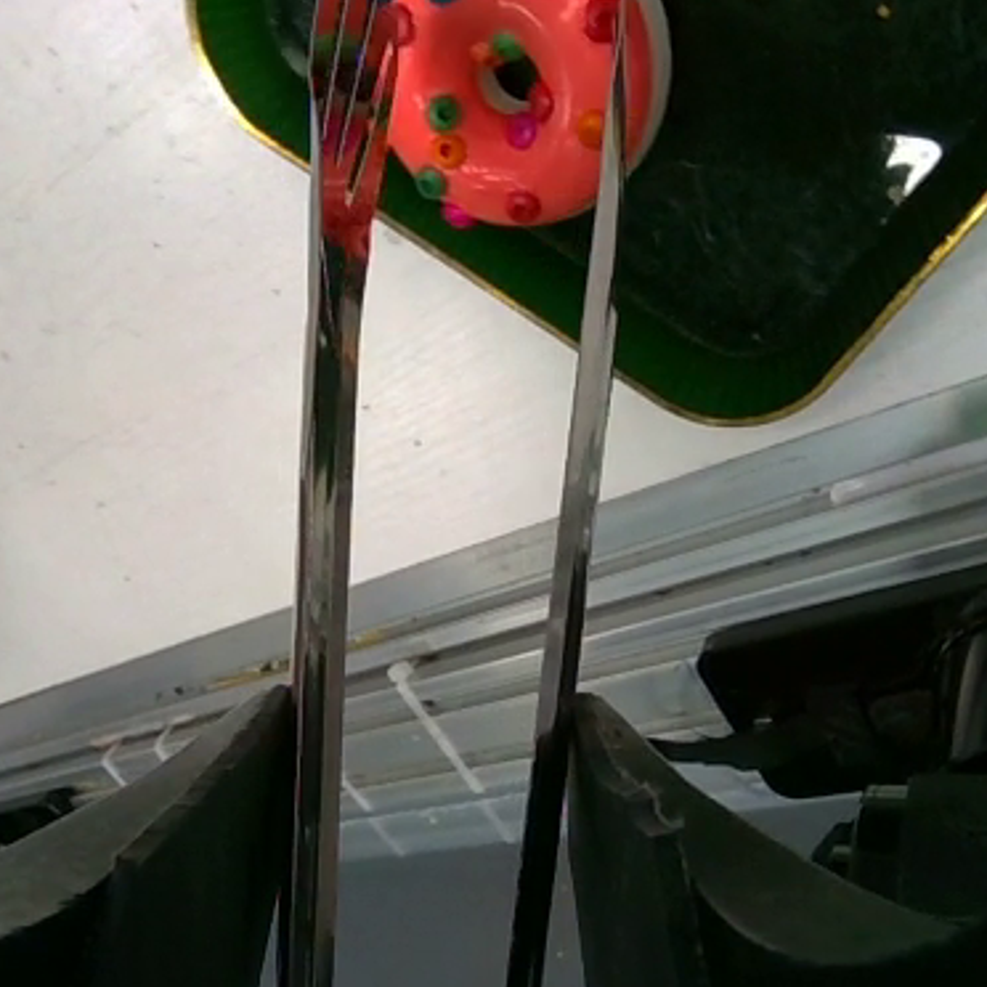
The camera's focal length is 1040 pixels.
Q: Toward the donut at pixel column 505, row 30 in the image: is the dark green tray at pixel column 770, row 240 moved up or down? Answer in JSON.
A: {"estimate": "up"}
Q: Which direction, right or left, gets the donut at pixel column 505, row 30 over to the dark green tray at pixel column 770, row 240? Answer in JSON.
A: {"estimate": "right"}
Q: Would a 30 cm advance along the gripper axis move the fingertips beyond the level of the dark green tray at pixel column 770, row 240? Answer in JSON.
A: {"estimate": true}
